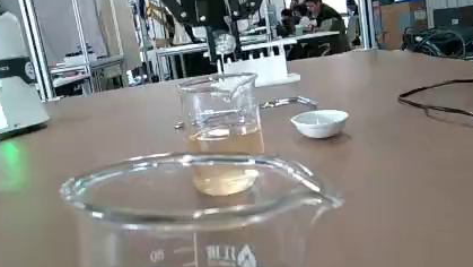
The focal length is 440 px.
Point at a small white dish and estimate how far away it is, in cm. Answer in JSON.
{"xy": [321, 123], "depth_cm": 50.3}
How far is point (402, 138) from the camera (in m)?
0.481
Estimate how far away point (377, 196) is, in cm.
34.4
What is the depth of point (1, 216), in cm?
42.5
